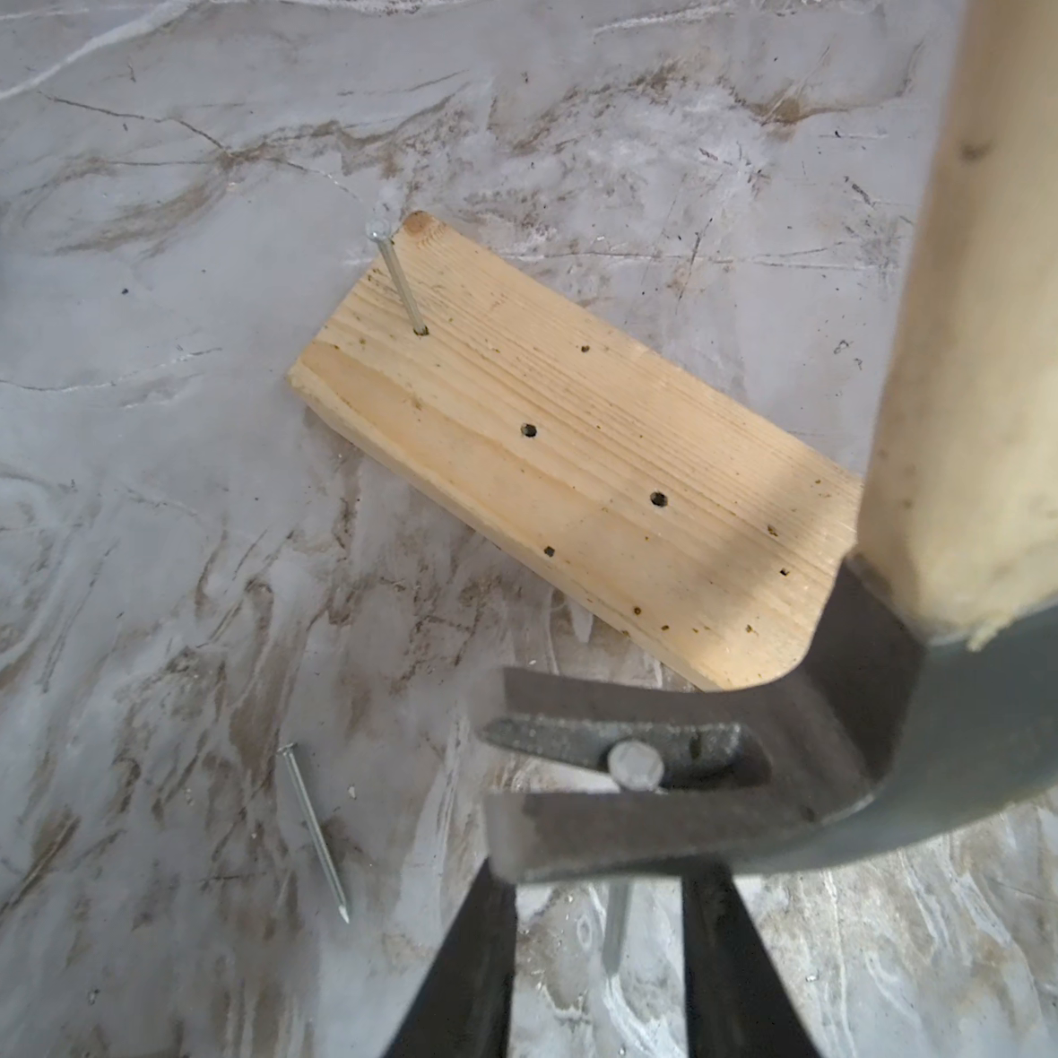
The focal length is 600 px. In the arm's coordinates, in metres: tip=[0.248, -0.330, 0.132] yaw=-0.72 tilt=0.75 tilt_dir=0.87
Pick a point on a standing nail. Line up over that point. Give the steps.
Standing nail: at (400, 281)
Spot straight below the gripper: (585, 801)
Gap right in the picture ≈ -0.063 m
Gap up in the picture ≈ 0.163 m
Picture right, in the arm's axes = (cos(yaw), sin(yaw)) = (cos(-0.72), sin(-0.72)) = (0.752, -0.659)
Picture up, in the arm's axes = (-sin(yaw), cos(yaw)) = (0.659, 0.752)
Move = gap right * picture right + gap up * picture up = -0.063 * (0.752, -0.659) + 0.163 * (0.659, 0.752) = (0.060, 0.164) m
New position = tip + move = (0.248, -0.330) + (0.060, 0.164) = (0.308, -0.166) m
Length of the move = sqrt(0.060^2 + 0.164^2) = 0.175 m
Lined up to begin with (within 0.02 m)? 0.175 >= 0.02, so no
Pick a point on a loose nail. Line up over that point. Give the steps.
Loose nail: at (314, 828)
Spot straight below the gripper: (585, 801)
Gap right in the picture ≈ -0.093 m
Gap up in the picture ≈ -0.009 m
Picture right, in the arm's axes = (cos(yaw), sin(yaw)) = (cos(-0.72), sin(-0.72)) = (0.752, -0.659)
Picture up, in the arm's axes = (-sin(yaw), cos(yaw)) = (0.659, 0.752)
Move = gap right * picture right + gap up * picture up = -0.093 * (0.752, -0.659) + (-0.009) * (0.659, 0.752) = (-0.076, 0.055) m
New position = tip + move = (0.248, -0.330) + (-0.076, 0.055) = (0.172, -0.275) m
Length of the move = sqrt((-0.076)^2 + 0.055^2) = 0.094 m
Lined up to begin with (within 0.02 m)? 0.094 >= 0.02, so no
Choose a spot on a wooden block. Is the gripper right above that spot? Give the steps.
Wooden block: at (566, 449)
Spot straight below the gripper: (585, 801)
Gap right in the picture ≈ -0.005 m
Gap up in the picture ≈ 0.104 m
Picture right, in the arm's axes = (cos(yaw), sin(yaw)) = (cos(-0.72), sin(-0.72)) = (0.752, -0.659)
Picture up, in the arm's axes = (-sin(yaw), cos(yaw)) = (0.659, 0.752)
Move = gap right * picture right + gap up * picture up = -0.005 * (0.752, -0.659) + 0.104 * (0.659, 0.752) = (0.065, 0.082) m
New position = tip + move = (0.248, -0.330) + (0.065, 0.082) = (0.313, -0.248) m
Length of the move = sqrt(0.065^2 + 0.082^2) = 0.105 m
Lined up (within 0.02 m)? 0.105 >= 0.02, so no
